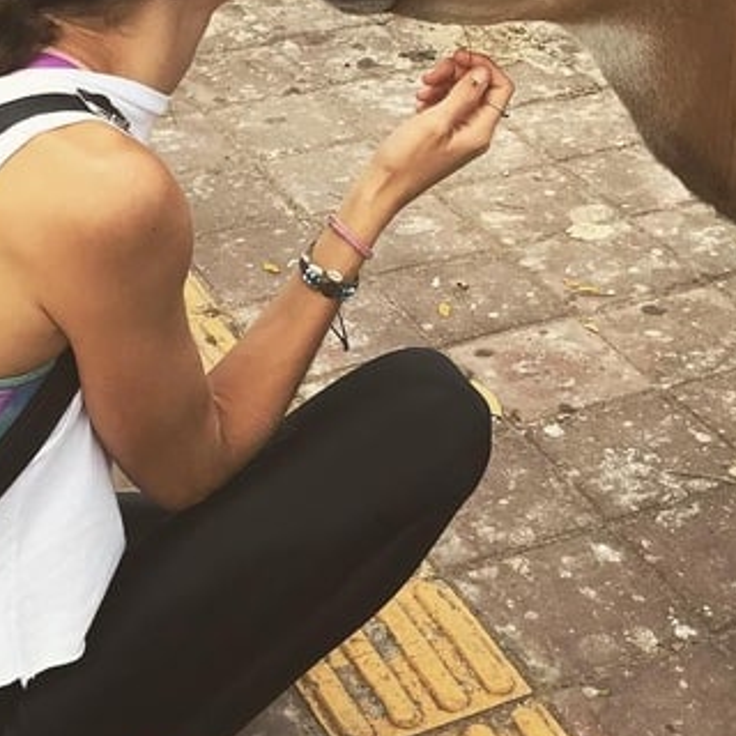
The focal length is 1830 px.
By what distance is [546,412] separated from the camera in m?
4.35

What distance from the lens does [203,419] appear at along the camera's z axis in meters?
2.56

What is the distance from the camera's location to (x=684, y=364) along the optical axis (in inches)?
178

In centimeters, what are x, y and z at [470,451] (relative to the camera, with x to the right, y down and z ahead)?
(16, 13, 286)

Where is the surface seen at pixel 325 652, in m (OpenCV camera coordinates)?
(-0.07, 0.44, 2.89)

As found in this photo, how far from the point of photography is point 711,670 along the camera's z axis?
362cm

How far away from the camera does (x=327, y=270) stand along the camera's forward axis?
2.66 m

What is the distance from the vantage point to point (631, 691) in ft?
11.7

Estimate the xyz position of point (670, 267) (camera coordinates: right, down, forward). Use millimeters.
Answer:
(818, -270, 4916)

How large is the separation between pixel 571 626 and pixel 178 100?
266cm

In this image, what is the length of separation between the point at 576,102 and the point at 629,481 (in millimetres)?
2007

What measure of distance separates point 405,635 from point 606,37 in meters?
1.25

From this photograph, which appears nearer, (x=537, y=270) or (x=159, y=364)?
(x=159, y=364)

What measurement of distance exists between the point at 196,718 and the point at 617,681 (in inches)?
42.8

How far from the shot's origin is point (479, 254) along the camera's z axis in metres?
4.98

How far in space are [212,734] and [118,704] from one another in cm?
21

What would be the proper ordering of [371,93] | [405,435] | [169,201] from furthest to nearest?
[371,93], [405,435], [169,201]

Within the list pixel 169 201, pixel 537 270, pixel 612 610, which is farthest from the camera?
pixel 537 270

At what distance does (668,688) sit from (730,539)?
0.51 m

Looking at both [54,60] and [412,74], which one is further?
[412,74]

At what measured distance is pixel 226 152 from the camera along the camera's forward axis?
17.9 ft

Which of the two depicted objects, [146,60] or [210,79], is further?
[210,79]

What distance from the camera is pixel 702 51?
3.33m
